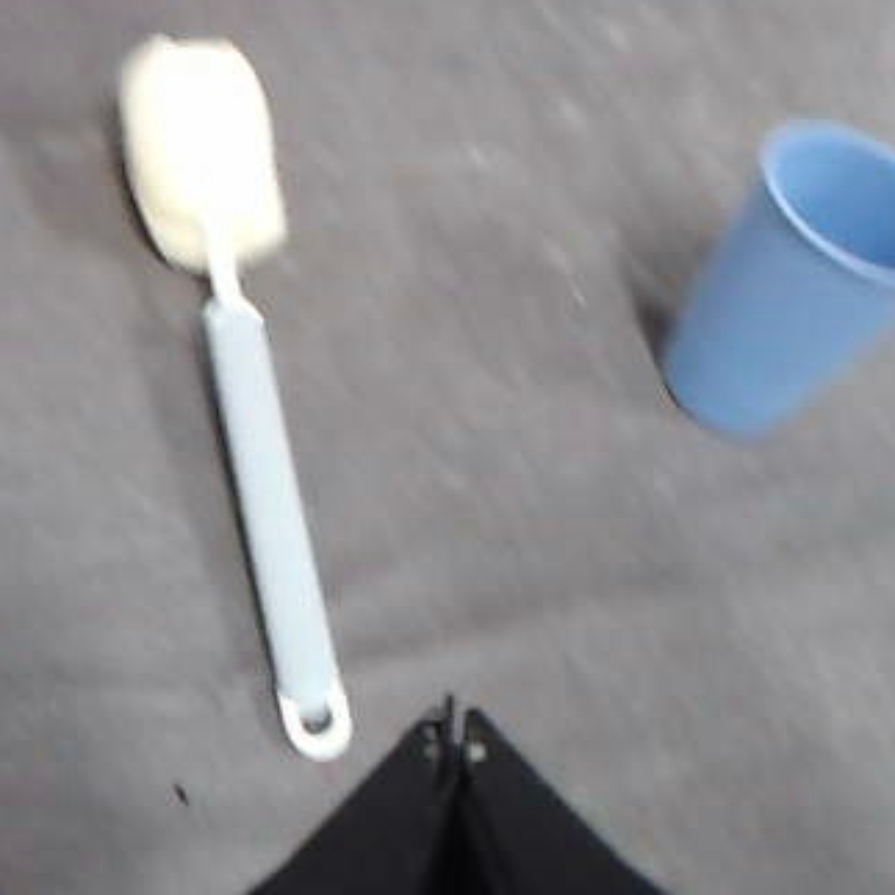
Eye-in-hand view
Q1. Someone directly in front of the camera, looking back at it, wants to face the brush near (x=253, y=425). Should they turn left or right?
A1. right

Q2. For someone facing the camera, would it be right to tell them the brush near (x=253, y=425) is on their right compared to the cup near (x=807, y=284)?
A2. yes

